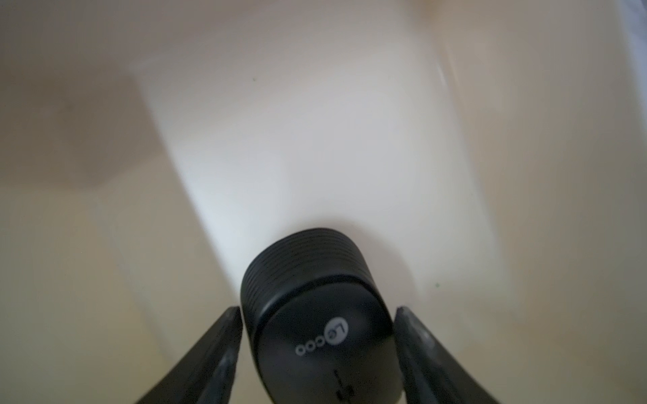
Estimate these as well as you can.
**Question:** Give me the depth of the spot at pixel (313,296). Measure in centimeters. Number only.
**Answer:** 9.6

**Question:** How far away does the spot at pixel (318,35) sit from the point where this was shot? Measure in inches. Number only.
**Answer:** 4.8

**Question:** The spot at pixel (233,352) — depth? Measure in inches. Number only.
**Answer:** 3.5

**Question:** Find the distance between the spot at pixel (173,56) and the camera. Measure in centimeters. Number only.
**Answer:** 11.6

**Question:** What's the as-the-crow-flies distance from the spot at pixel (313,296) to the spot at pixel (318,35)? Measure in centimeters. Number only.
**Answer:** 12.2

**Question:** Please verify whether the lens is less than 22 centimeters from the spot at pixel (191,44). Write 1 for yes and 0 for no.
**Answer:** 1

